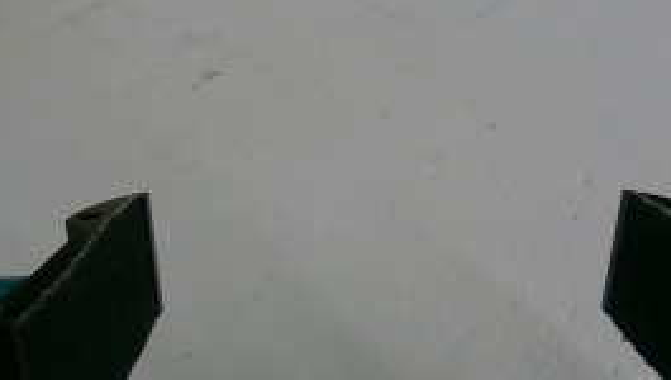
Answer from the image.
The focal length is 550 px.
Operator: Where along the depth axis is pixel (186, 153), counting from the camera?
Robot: It's roughly 215 mm from the lens.
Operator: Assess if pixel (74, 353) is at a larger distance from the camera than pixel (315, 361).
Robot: No.
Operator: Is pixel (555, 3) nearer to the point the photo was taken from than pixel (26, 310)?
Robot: No.
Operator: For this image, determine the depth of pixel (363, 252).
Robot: I'd say 182 mm.
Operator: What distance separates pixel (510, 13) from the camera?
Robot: That's 288 mm.
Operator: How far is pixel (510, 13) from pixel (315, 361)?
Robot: Roughly 215 mm in a straight line.
